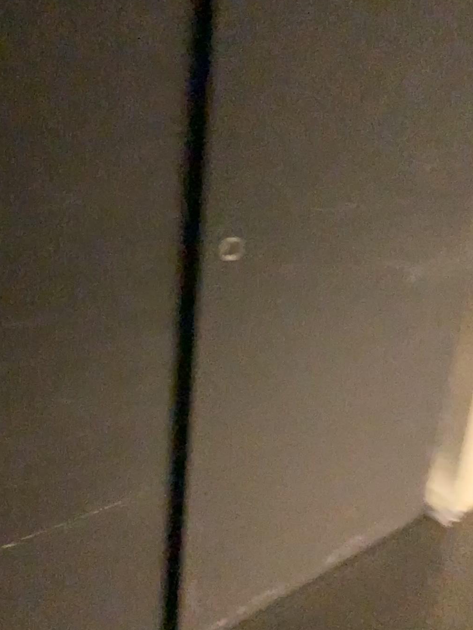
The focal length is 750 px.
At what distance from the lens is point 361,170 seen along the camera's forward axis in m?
1.81

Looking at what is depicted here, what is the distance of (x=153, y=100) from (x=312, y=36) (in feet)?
1.30

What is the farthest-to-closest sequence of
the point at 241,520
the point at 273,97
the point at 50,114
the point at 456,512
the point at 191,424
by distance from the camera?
1. the point at 456,512
2. the point at 241,520
3. the point at 191,424
4. the point at 273,97
5. the point at 50,114

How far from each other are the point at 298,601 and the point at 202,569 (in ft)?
1.23

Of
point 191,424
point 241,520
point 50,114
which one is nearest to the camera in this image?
point 50,114

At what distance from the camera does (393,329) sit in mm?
2139

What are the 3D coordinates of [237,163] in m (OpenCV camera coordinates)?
(0.00, -0.30, 1.52)

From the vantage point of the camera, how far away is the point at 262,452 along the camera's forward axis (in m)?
1.88

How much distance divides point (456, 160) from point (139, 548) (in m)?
1.33

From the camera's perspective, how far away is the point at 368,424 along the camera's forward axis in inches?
86.8

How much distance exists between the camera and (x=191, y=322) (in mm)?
1571

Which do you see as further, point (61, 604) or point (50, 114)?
point (61, 604)

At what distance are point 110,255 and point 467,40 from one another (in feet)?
3.74

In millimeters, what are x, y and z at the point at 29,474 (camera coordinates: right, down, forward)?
(-401, 309, 1443)

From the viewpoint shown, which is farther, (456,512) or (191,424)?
(456,512)

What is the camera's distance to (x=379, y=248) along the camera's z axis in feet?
6.44

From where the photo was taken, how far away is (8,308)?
1292 millimetres

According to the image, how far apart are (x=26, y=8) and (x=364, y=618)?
1.71 metres

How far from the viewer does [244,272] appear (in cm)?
163

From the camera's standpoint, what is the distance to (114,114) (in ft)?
4.37

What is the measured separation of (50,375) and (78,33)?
610mm

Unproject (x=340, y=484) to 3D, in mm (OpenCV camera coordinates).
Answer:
(302, 495, 2203)
